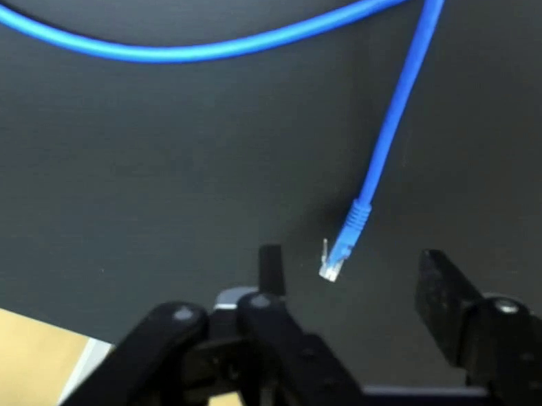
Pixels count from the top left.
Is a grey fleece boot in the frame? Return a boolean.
false
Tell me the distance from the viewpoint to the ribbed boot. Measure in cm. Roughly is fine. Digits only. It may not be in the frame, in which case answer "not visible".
23
